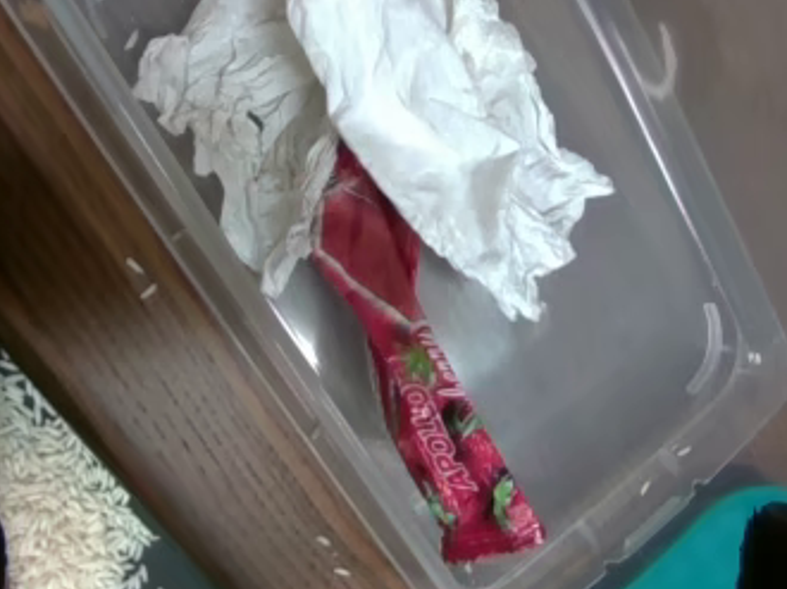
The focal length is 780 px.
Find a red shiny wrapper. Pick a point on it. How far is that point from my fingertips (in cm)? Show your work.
Where the fingertips would meet: at (371, 534), depth ~ 9.5 cm
Red shiny wrapper: at (368, 242), depth ~ 24.5 cm
Forward = object depth - fingertip depth = 24.5 - 9.5 = 15.0 cm
Right of the fingertips ~ -0.3 cm
Down from the fingertips ~ -3.9 cm
Total distance = sqrt(forward**2 + right**2 + down**2) = sqrt(15.0**2 + (-0.3)**2 + (-3.9)**2) = 15.5 cm
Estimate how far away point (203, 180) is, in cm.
24.3
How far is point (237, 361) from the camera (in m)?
0.261
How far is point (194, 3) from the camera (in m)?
0.241
